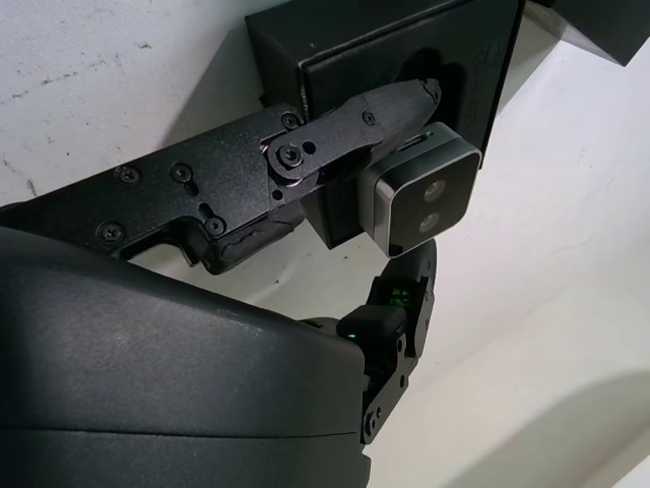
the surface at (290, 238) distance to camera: 21.7 cm
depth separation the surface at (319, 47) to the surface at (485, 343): 54.0 cm
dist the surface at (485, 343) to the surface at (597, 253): 22.6 cm
